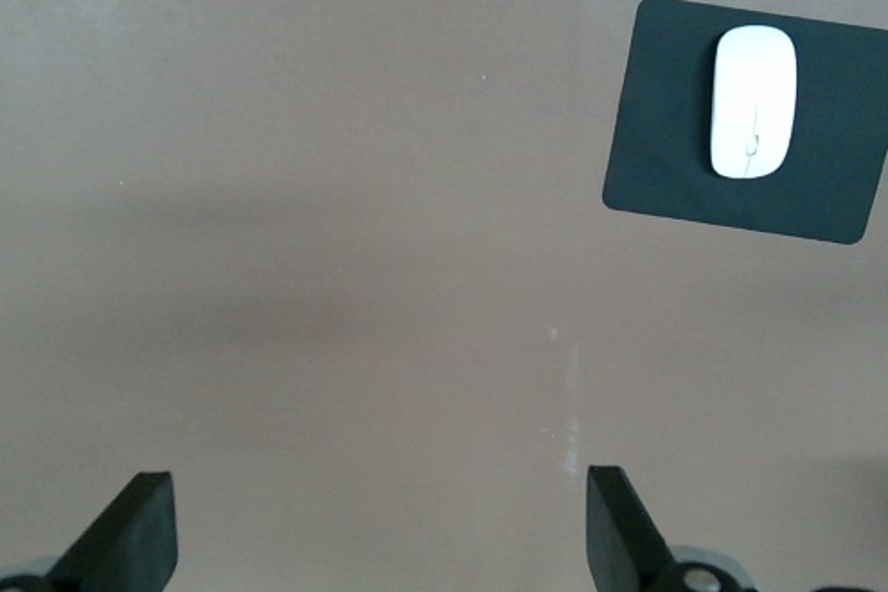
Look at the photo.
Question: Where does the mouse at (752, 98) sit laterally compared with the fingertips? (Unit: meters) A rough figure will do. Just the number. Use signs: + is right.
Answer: 0.24

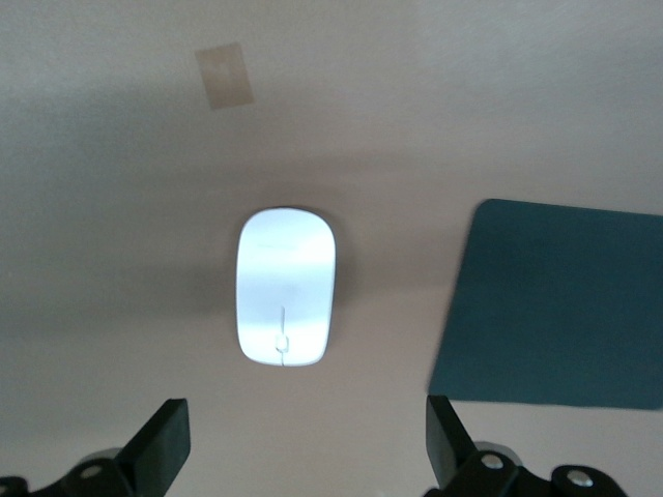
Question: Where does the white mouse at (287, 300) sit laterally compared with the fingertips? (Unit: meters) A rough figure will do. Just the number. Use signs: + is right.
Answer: -0.02

